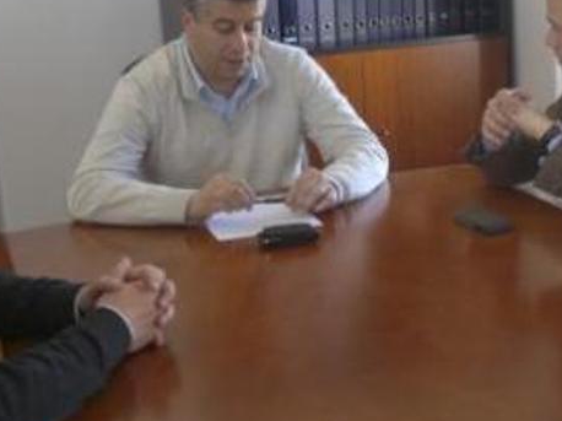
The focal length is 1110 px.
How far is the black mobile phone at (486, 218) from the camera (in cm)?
197.5
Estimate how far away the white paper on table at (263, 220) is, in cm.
207.8
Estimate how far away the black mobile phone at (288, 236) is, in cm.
193.9
